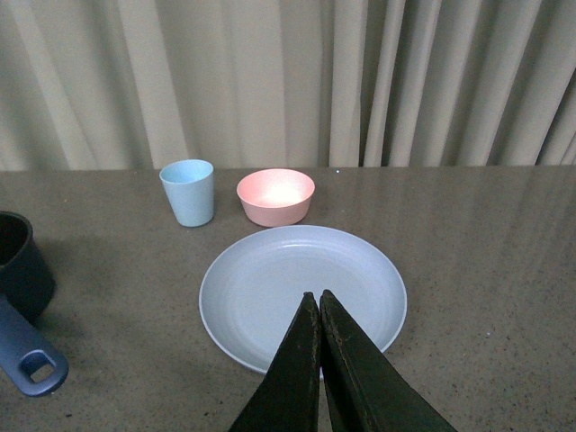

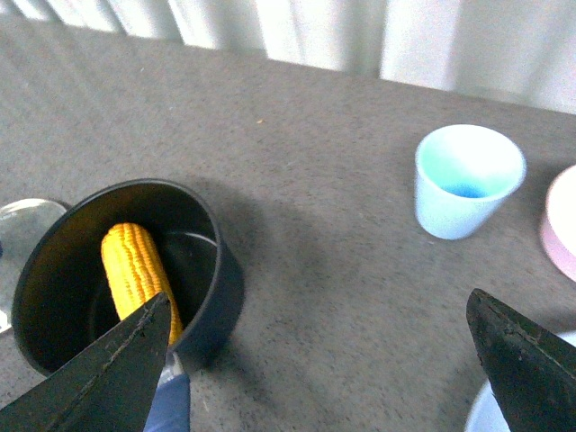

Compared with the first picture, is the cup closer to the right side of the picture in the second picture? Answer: yes
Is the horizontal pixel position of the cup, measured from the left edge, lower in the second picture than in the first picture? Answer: no
